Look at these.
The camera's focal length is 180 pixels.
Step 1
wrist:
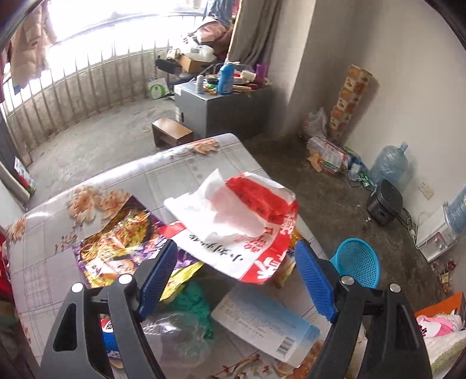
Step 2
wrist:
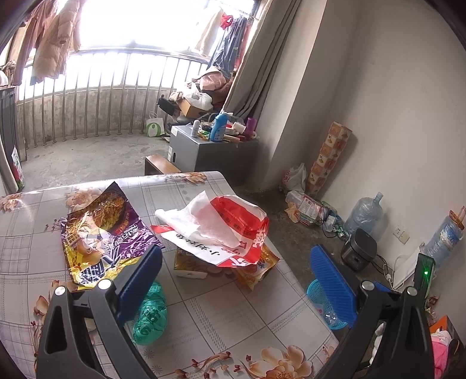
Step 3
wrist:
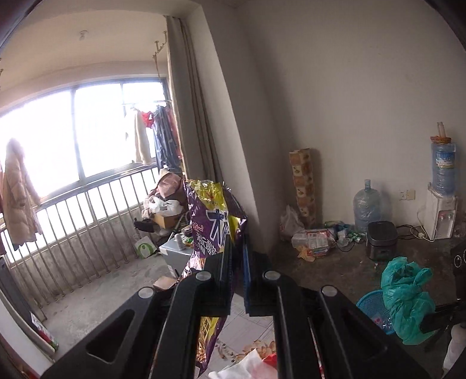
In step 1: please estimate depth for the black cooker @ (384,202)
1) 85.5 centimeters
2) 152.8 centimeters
1
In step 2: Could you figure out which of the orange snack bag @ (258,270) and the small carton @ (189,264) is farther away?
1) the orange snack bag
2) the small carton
1
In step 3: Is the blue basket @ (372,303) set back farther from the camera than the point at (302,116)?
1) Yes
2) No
2
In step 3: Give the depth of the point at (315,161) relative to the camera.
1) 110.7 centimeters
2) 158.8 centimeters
2
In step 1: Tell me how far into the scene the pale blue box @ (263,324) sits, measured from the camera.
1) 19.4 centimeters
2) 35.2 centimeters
1
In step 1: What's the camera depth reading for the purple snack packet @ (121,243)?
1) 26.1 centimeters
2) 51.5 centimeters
1
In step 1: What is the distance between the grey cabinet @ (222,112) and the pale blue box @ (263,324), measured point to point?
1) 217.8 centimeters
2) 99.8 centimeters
2
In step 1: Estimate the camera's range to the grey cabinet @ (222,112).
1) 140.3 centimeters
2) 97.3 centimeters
2
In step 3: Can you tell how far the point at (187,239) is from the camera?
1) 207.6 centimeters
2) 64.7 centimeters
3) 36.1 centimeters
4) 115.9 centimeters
4
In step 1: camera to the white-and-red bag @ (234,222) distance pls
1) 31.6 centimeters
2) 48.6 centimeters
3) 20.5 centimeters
1
